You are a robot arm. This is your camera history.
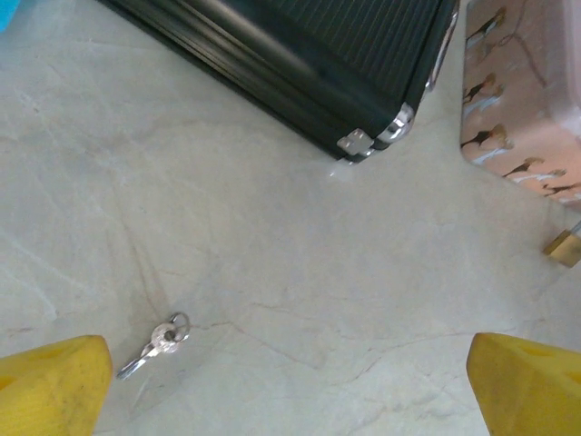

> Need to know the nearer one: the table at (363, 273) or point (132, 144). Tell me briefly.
Should be point (132, 144).
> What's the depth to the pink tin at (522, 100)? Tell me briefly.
Approximately 9.9 inches.
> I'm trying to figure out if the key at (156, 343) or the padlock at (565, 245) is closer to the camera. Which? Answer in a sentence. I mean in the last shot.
I'd say the key.
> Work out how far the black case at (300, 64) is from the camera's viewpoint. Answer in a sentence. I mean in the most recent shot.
It's about 6.8 inches away.
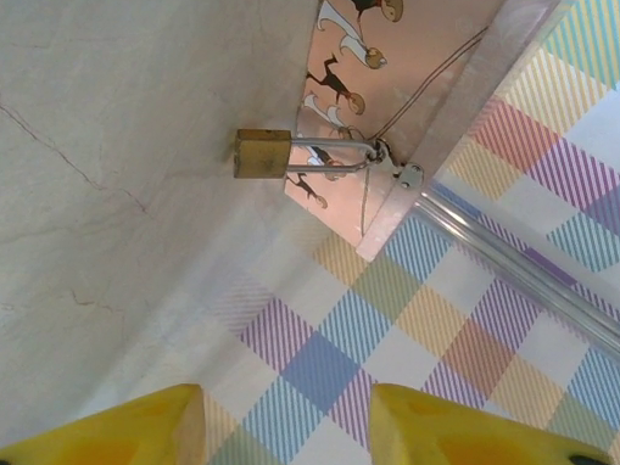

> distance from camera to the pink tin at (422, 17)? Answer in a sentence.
That's 7.2 inches.
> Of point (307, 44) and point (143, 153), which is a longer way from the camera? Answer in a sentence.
It's point (307, 44).
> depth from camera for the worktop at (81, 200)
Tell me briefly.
Approximately 6.3 inches.
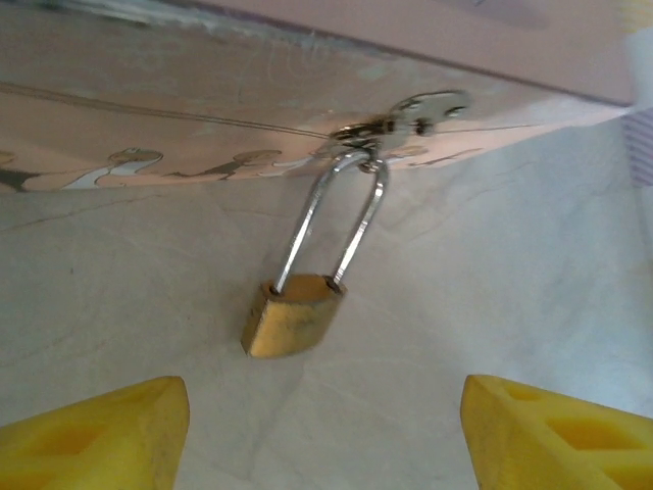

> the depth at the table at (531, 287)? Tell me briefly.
Approximately 10.3 inches.
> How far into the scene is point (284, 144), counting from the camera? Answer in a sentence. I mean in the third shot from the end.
That's 9.0 inches.
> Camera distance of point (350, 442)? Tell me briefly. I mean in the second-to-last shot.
27.1 inches, roughly.
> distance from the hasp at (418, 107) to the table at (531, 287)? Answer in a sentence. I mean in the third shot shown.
I get 8.7 inches.
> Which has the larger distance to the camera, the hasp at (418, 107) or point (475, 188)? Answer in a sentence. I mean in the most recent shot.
The farther one is point (475, 188).
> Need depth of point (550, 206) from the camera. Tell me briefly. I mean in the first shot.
Maybe 12.8 inches.
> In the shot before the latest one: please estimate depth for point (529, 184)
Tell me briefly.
27.3 inches from the camera.
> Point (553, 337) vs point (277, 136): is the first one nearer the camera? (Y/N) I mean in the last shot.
N.
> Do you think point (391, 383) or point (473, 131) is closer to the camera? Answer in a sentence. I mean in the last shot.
It's point (473, 131).
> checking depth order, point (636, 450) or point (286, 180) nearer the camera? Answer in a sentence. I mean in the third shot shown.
The nearer one is point (636, 450).
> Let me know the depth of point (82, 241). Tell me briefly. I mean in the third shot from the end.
Estimated at 6.9 inches.
